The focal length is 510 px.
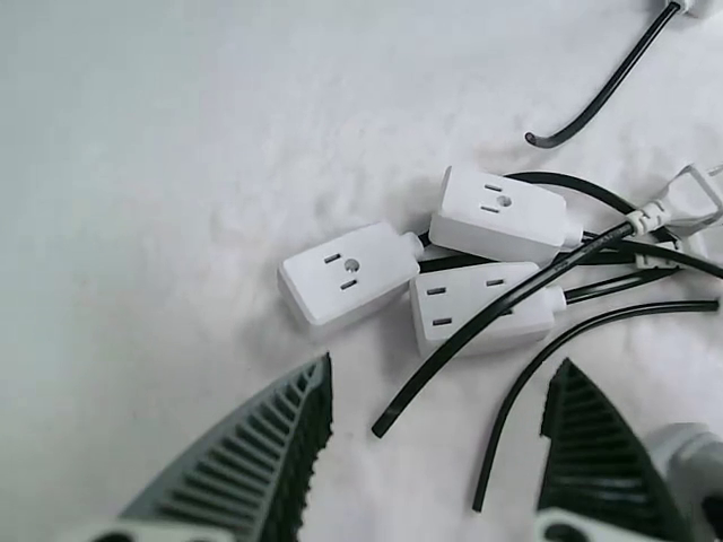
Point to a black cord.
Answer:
[400,401]

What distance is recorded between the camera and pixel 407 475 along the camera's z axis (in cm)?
16.9

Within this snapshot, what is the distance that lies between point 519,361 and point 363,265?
0.209 feet

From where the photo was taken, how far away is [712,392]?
16.8 centimetres

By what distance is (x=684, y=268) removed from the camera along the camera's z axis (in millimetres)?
180

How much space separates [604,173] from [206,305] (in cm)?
15.8

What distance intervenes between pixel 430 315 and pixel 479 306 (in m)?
0.016

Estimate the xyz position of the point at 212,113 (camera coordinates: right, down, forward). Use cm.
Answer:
(-5.9, -6.5, 22.3)

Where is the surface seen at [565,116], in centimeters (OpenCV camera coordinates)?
(8.5, -5.8, 20.3)

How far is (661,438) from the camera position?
0.535ft

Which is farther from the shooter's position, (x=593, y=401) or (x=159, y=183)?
(x=159, y=183)

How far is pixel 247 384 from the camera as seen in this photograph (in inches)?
7.22

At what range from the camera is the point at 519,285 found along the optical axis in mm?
163

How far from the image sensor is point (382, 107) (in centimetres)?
21.4

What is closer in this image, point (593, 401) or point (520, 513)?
point (593, 401)

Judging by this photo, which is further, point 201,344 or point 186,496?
point 201,344

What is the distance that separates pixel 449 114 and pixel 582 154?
0.175 feet

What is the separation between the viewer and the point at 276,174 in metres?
0.210
